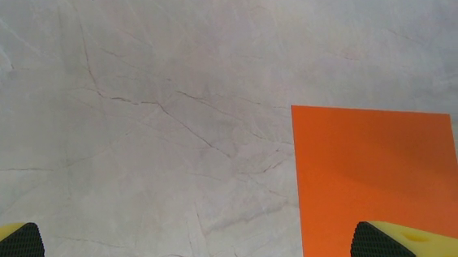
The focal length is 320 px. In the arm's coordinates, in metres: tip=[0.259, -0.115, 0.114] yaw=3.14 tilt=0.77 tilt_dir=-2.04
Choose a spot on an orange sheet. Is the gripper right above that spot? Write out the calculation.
Orange sheet: at (372, 165)
Going straight down, the gripper lands at: (125, 215)
Gap right in the picture ≈ 0.197 m
Gap up in the picture ≈ 0.032 m
Picture right, in the arm's axes = (cos(yaw), sin(yaw)) = (cos(3.14), sin(3.14)) = (-1.000, 0.002)
Picture up, in the arm's axes = (-sin(yaw), cos(yaw)) = (-0.002, -1.000)
Move = gap right × picture right + gap up × picture up = 0.197 × (-1.000, 0.002) + 0.032 × (-0.002, -1.000) = (-0.197, -0.032) m
New position = tip + move = (0.259, -0.115) + (-0.197, -0.032) = (0.062, -0.147) m
Length of the move = √((-0.197)² + (-0.032)²) = 0.200 m
Lined up (within 0.02 m)? 0.200 ≥ 0.02, so no
